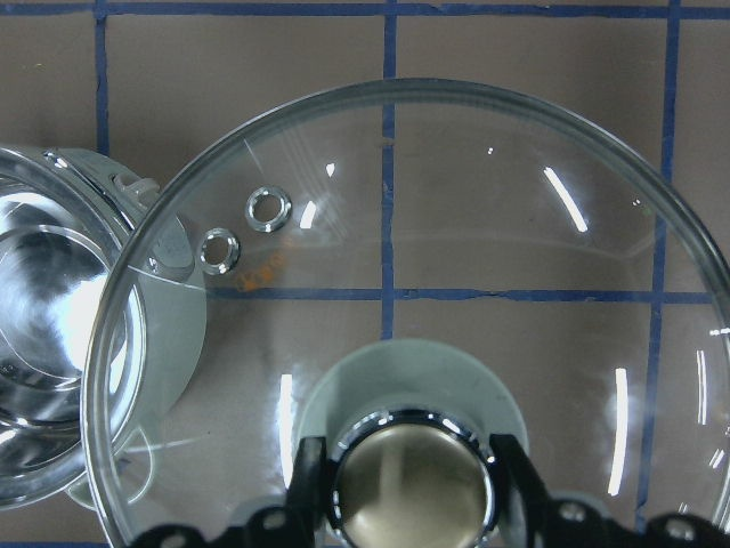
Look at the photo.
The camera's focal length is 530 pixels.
From this vantage point, how far off is the point at <487, 211>? No need to be exact. Tell me briefly. Somewhere near 0.44 m.
Would you say the point at <92, 192> or the point at <67, 257> is farther from the camera? Tell me briefly. I think the point at <67, 257>.
depth of the point at <613, 277>
No need to be exact. Tell me briefly. Estimated at 0.45 m.
Say the depth of the point at <325, 427>. No need to be exact. Tell me briefly. Maybe 0.15 m.
Less than 0.2 m between the lens and the point at <284, 306>? No.
What's the depth of the point at <589, 414> in this frame? No need to be exact. Tell me briefly. Roughly 0.46 m from the viewpoint.
